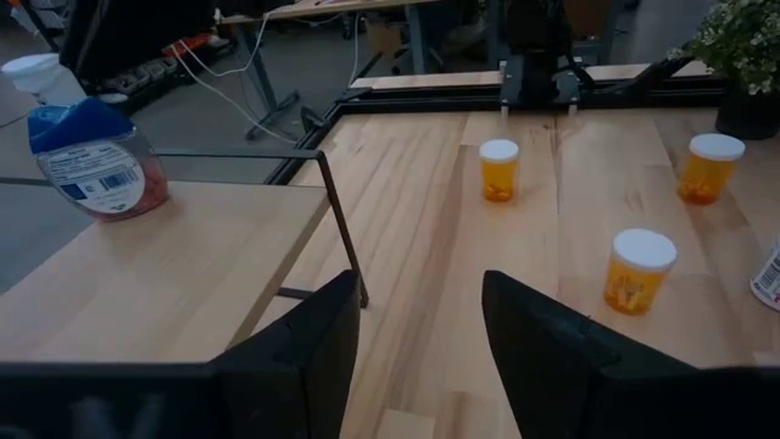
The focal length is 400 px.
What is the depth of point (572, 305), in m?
0.37
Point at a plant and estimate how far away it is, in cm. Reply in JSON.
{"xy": [735, 44], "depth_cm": 43.8}
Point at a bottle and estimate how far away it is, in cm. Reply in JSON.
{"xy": [99, 162], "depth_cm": 28.1}
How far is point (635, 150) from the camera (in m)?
0.54
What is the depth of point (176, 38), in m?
0.23
